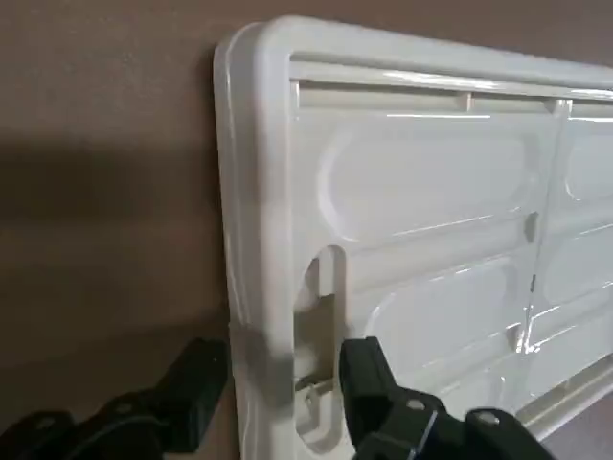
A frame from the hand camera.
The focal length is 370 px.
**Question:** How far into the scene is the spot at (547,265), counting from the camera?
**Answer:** It's about 26.6 cm away.

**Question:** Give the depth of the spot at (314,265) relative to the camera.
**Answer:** Depth: 17.0 cm.

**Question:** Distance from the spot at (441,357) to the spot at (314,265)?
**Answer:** My estimate is 11.3 cm.

